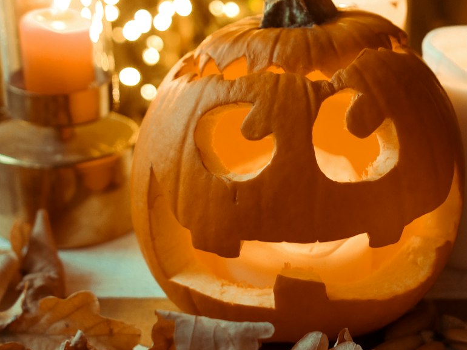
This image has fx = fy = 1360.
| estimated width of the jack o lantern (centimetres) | 20.1 |
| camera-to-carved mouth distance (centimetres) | 82.3 |
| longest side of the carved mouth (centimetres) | 16.8 |
